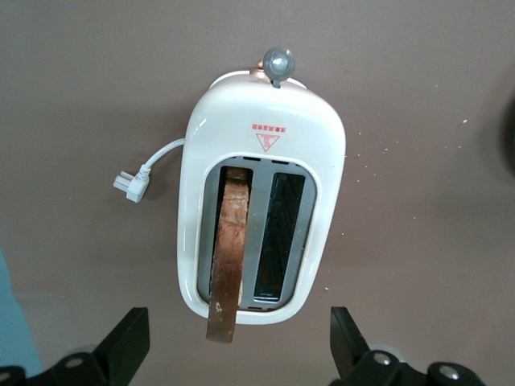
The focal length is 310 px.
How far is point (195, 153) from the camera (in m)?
0.229
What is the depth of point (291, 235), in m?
0.271
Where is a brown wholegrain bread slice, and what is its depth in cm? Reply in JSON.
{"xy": [229, 244], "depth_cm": 19.3}
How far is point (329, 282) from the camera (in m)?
0.489
